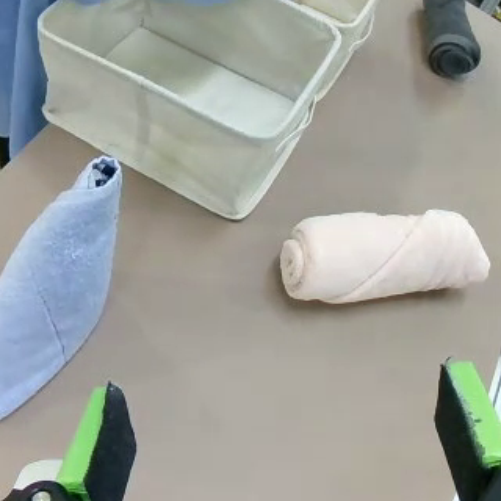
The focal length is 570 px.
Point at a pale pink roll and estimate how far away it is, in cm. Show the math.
Pixel: (382, 257)
Edges: (379, 215), (388, 296)
Apparent size = sqrt((388 - 379)^2 + (296 - 215)^2) = 81 px
Physical size ≈ 8.6 cm
Distance from the camera = focal length * physical size / apparent size = 570 * 8.6 / 81 = 60.5 cm
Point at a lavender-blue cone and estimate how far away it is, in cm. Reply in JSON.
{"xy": [39, 298], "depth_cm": 42.3}
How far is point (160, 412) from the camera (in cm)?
50.2
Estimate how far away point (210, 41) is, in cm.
71.8
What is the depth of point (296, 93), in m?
0.72
